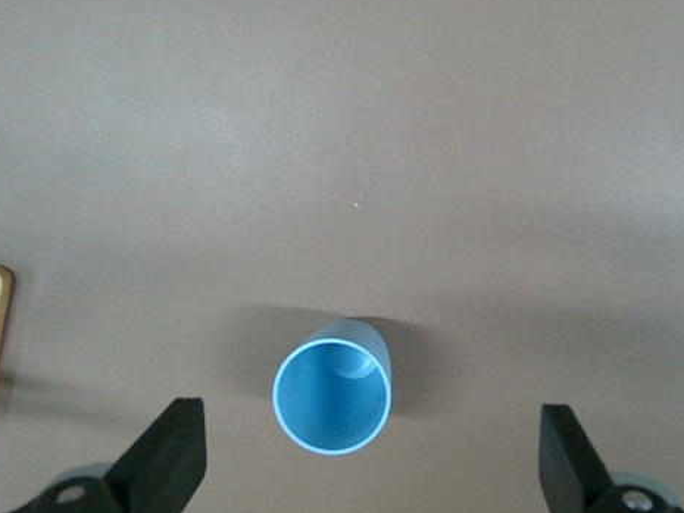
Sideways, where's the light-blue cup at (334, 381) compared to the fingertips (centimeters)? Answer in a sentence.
Lining my fingers up with the light-blue cup at (334, 381) takes a sideways move of 5.2cm to the left.
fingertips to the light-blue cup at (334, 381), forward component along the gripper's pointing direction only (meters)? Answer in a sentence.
Along the tool axis, the light-blue cup at (334, 381) sits beyond the tool tip by 0.299m.
